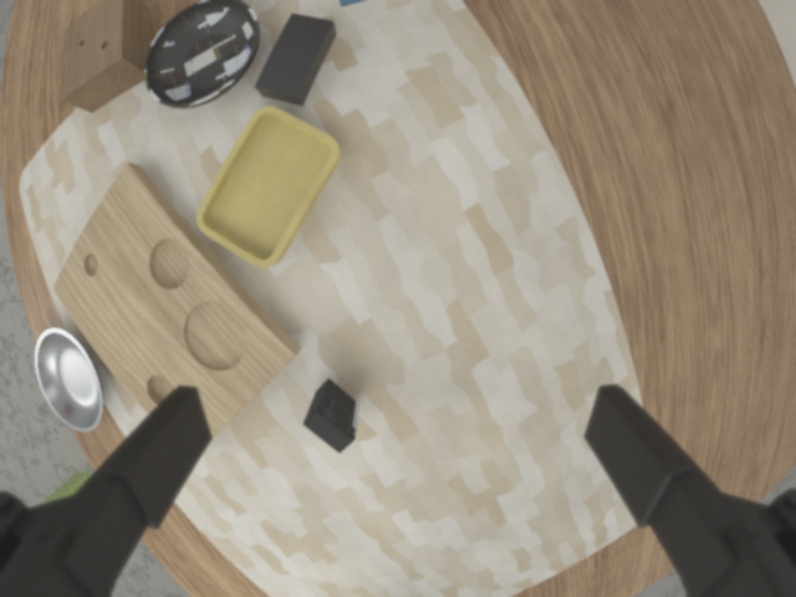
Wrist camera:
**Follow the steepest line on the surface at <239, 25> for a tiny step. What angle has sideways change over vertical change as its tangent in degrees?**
55

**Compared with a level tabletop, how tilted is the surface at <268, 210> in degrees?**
0

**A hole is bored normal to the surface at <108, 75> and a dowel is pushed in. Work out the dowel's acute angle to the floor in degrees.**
1

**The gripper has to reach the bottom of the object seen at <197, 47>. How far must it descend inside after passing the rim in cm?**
2.1

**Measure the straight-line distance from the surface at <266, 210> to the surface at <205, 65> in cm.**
12.3

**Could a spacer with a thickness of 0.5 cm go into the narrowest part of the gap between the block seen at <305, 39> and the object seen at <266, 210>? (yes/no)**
yes

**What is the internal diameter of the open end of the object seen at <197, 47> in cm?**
8.4

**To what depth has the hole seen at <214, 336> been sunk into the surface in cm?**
0.5

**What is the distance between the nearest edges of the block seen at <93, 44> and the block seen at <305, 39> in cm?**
10.3

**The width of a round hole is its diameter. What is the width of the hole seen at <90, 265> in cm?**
1.7

